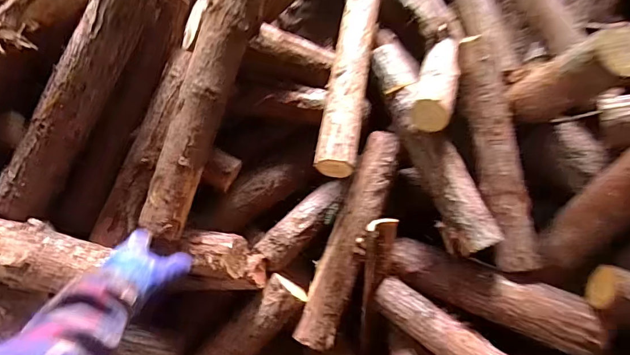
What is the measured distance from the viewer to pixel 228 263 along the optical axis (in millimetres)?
823

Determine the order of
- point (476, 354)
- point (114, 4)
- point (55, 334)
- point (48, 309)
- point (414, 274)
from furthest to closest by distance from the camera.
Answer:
point (414, 274), point (476, 354), point (114, 4), point (48, 309), point (55, 334)

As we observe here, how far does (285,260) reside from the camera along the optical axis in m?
0.95

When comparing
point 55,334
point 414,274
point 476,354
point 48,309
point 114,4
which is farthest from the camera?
point 414,274

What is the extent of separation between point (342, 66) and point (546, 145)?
1.646 feet

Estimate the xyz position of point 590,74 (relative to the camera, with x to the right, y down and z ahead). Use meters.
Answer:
(0.495, -0.186, 0.803)

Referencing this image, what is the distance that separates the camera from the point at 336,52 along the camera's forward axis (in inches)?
41.16

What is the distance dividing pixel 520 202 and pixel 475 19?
46.9 cm

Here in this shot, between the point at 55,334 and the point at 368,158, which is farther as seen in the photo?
the point at 368,158

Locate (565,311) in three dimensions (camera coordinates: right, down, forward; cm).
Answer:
(48.1, 25.8, 85.7)

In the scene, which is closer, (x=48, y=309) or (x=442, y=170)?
(x=48, y=309)

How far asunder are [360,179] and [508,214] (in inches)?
12.52

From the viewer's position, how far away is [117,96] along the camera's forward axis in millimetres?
868

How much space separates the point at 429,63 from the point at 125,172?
72.7cm

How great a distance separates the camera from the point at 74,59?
2.485ft

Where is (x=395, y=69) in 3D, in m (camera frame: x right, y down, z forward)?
(0.187, -0.251, 1.022)

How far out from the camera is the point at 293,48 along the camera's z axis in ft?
3.24

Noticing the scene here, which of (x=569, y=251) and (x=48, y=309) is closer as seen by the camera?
(x=48, y=309)

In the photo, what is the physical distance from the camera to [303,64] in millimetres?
1014

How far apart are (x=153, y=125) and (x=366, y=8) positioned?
1.903 ft

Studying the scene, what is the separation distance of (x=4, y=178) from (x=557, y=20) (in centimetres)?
120.8

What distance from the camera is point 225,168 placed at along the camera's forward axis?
36.65 inches

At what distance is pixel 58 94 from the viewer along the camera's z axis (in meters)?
0.76
